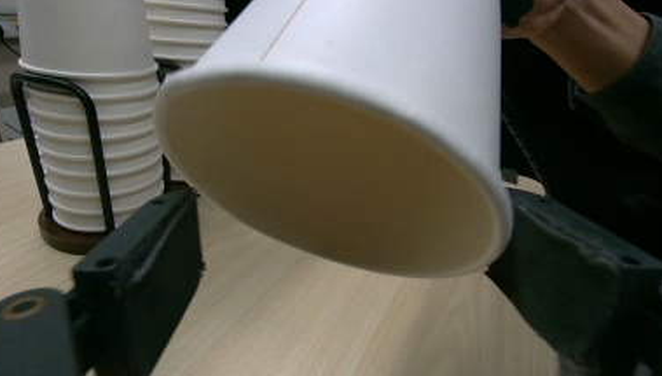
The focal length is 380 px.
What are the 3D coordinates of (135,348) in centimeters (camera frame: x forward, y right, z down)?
(6.7, -3.5, 2.9)

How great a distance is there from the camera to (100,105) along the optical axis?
0.746 ft

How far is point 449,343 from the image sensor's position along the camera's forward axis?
0.796 ft

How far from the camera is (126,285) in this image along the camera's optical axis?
6.4 centimetres

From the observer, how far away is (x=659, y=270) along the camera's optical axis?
6.4 cm

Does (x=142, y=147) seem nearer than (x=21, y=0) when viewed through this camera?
No

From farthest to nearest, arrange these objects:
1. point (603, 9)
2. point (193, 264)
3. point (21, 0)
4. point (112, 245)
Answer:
point (603, 9) → point (21, 0) → point (193, 264) → point (112, 245)

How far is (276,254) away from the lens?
0.976ft

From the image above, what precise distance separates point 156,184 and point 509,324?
10.79 inches

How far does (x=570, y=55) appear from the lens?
257 mm

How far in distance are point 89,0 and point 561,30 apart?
28.9 centimetres

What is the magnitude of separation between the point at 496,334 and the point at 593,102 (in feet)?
0.586

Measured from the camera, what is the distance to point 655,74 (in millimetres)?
254

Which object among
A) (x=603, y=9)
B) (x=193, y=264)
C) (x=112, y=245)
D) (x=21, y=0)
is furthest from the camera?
(x=603, y=9)

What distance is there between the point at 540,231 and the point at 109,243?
0.281 feet

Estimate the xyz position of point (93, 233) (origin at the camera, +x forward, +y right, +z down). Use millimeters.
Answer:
(263, -170, 33)

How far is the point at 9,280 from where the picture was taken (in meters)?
0.235

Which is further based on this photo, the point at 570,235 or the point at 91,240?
the point at 91,240

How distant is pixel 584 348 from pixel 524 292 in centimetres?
1.6

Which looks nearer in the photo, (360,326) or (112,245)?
(112,245)

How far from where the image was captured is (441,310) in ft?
0.880

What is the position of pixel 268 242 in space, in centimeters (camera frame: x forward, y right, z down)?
(31.0, -5.2, 4.4)

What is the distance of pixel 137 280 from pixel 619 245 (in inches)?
3.42
